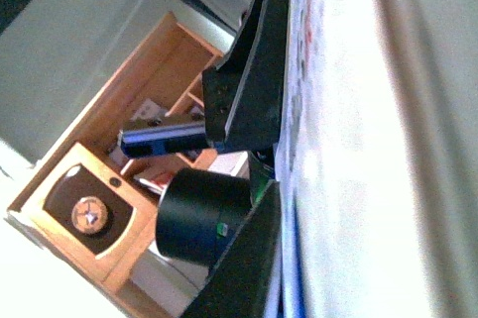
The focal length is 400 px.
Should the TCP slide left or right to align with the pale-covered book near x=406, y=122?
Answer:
right
